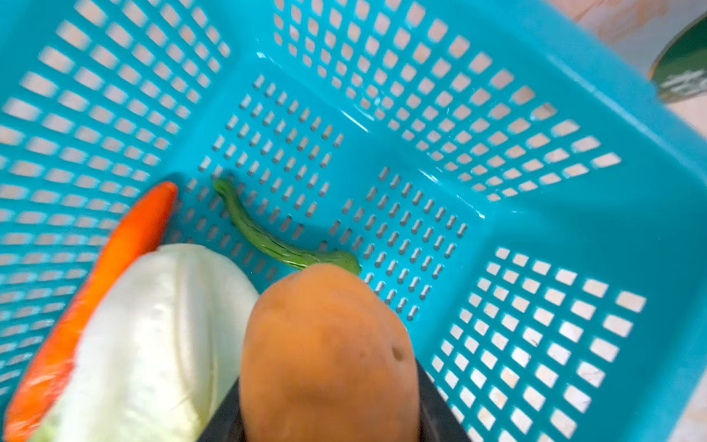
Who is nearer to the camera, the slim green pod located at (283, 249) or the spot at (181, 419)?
the spot at (181, 419)

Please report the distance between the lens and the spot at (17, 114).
105mm

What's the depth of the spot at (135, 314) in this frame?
129mm

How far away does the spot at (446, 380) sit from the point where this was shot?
191mm

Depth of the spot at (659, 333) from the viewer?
126mm

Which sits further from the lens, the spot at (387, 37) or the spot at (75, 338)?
the spot at (75, 338)

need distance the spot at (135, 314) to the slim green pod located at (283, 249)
78mm

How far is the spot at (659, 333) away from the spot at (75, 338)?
261mm

